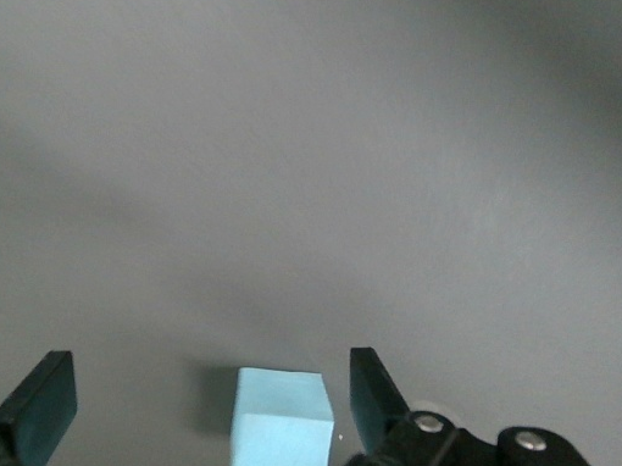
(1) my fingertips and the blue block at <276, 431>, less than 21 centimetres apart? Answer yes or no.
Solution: Yes.
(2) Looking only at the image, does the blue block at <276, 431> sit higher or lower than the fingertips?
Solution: Lower.
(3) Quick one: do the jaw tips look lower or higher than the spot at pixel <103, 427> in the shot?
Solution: Higher.
